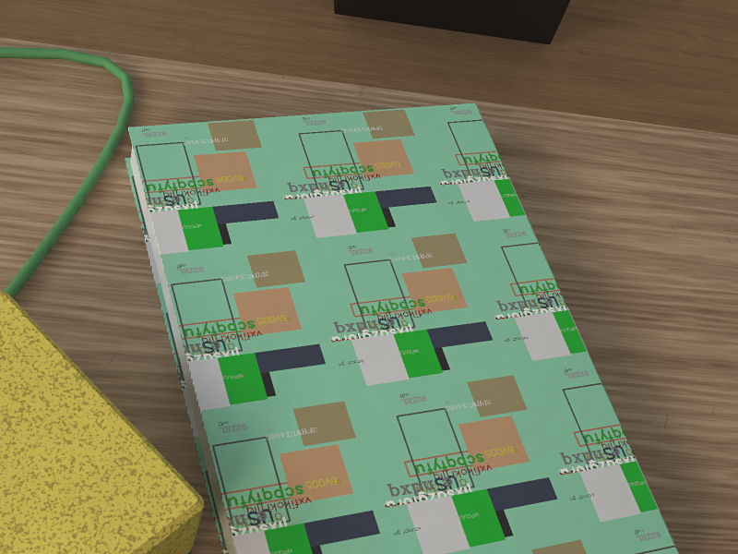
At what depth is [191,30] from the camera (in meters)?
1.708

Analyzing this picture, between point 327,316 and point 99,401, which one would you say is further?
point 327,316

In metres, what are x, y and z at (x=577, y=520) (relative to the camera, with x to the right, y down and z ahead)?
(0.064, 0.074, 0.387)

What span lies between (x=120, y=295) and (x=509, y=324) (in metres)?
0.130

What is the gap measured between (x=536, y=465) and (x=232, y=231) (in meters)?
0.125

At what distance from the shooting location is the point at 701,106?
6.075ft

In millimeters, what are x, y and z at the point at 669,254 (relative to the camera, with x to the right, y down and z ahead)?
(115, -9, 485)

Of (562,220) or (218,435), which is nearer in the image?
(218,435)

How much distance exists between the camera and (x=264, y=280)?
413 mm

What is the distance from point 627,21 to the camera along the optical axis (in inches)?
75.96

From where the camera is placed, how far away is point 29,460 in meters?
0.337

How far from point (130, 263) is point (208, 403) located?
0.228ft

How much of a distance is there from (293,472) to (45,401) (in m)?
0.075

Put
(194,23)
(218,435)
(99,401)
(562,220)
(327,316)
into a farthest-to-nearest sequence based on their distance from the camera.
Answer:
(194,23) > (562,220) > (327,316) > (218,435) > (99,401)

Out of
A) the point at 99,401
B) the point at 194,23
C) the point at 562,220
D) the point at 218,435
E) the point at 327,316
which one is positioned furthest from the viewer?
the point at 194,23

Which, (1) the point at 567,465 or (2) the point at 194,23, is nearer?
(1) the point at 567,465

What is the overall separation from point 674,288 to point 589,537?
0.127 m

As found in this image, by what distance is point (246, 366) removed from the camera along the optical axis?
0.393 metres

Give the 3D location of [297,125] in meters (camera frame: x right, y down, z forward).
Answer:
(-0.026, -0.055, 0.457)

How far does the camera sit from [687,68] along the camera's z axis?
6.218ft

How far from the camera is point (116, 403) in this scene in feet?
1.294

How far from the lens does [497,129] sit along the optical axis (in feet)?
1.653

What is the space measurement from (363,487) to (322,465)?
0.014 metres
